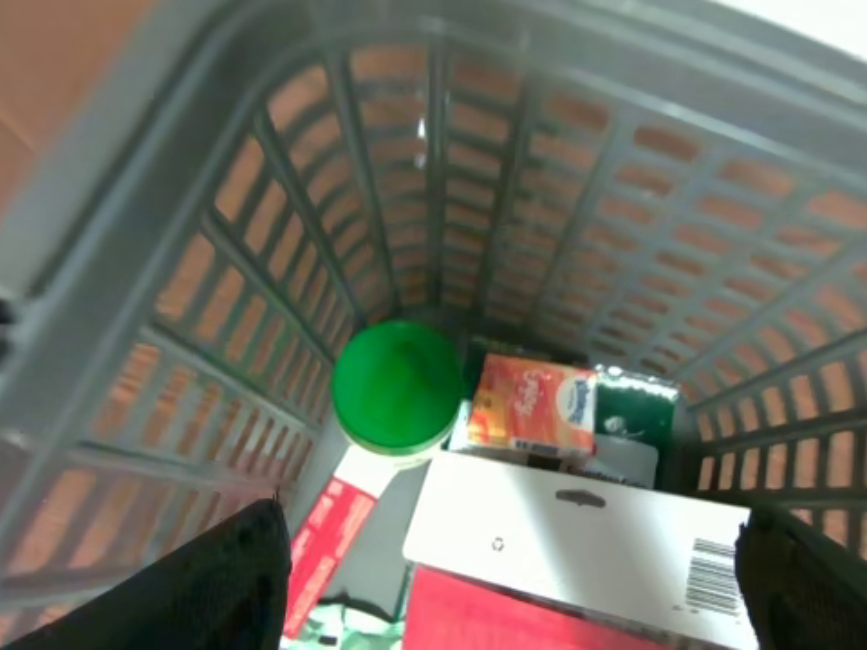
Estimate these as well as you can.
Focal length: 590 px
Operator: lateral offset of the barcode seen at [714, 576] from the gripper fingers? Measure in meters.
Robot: 0.094 meters to the right.
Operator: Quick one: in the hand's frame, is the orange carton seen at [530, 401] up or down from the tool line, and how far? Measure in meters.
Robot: 0.118 meters down.
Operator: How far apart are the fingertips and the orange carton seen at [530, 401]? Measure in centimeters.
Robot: 24.3 centimeters.
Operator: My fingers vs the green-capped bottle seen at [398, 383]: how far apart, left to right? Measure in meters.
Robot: 0.057 meters to the left.
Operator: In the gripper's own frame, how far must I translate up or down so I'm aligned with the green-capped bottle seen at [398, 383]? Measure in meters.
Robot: 0.081 meters down.
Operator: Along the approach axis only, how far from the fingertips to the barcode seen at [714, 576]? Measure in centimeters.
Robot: 12.3 centimeters.
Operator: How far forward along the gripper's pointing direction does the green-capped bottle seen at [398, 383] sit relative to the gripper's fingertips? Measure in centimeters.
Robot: 17.3 centimeters.
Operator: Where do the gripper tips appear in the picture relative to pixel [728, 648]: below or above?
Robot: Above.
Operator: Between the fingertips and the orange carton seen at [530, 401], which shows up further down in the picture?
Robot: The fingertips.
